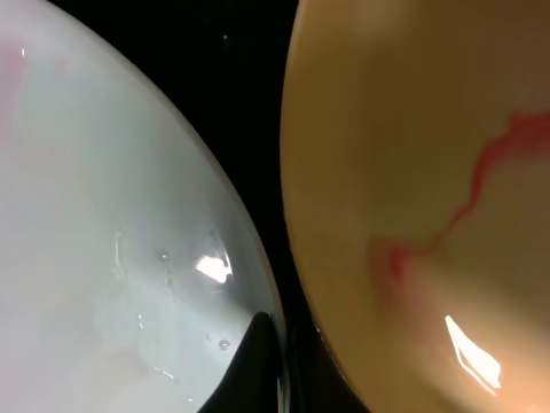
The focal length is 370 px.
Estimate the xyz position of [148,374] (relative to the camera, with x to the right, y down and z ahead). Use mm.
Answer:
(-42, 56, 122)

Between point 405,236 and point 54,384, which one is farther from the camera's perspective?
point 54,384

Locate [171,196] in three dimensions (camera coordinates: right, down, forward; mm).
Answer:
(-31, -3, 111)

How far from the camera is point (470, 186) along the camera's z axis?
9.3 centimetres

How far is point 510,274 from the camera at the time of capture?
0.320 feet

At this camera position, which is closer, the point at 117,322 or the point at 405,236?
the point at 405,236

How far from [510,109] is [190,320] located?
10.3 cm

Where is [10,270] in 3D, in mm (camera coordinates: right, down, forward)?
(-88, 21, 123)

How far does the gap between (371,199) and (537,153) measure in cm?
4.1

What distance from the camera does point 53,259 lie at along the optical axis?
4.79 inches

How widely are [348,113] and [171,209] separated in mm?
59

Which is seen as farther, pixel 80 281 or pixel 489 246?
pixel 80 281

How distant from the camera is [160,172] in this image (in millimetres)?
110

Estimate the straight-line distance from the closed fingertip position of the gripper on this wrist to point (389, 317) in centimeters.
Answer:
3.3

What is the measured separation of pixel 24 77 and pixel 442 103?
111 millimetres

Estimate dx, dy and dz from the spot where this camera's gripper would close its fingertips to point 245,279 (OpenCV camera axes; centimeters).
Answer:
(-0.7, -1.4, 1.2)

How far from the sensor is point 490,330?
0.101 m

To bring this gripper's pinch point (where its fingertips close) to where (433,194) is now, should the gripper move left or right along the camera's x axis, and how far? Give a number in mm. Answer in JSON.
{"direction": "right", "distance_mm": 41}

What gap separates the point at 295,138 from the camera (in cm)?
9.1

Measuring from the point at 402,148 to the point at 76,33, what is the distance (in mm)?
90

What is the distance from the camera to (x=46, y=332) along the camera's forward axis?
126mm

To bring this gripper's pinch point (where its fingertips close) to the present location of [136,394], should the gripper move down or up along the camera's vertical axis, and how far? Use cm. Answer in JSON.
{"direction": "down", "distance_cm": 2.9}

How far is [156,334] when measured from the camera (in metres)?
0.118

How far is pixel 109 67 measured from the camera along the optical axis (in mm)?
98

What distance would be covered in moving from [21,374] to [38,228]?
0.055 meters
